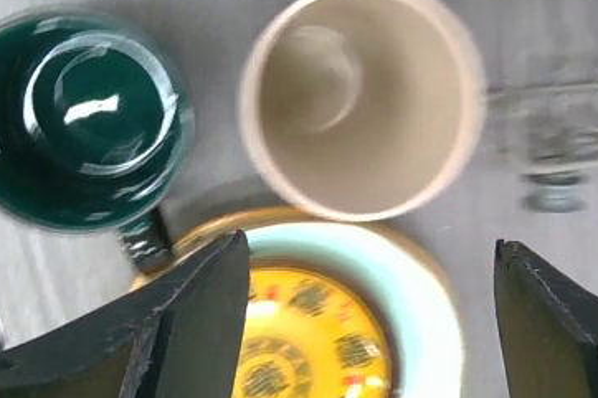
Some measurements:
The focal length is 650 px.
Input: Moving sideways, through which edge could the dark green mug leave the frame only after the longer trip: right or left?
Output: right
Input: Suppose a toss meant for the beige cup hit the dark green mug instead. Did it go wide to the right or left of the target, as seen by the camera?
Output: left
